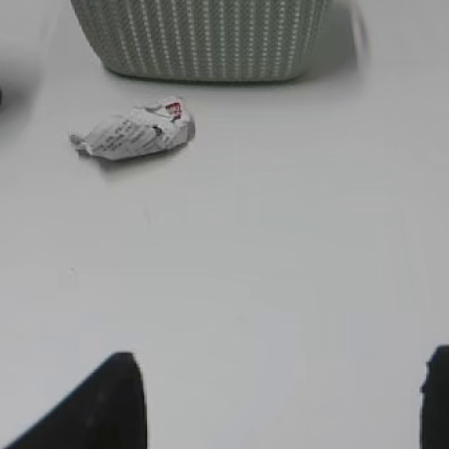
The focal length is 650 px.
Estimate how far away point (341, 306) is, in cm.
39.3
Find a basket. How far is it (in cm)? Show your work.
Pixel: (222, 26)
Opposite edges: (82, 25), (321, 25)
Apparent size = 321 − 82 = 239 px
Physical size ≈ 17.3 cm
Distance from the camera = focal length × physical size ÷ apparent size = 650 × 17.3 ÷ 239 = 47.1 cm
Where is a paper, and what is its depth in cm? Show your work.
Pixel: (161, 126)
Opposite edges: (127, 114), (139, 155)
Apparent size = √((139 − 127)² + (155 − 114)²) = 43 px
Physical size ≈ 2.8 cm
Distance from the camera = focal length × physical size ÷ apparent size = 650 × 2.8 ÷ 43 = 42.3 cm
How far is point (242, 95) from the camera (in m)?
0.508
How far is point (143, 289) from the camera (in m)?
0.394
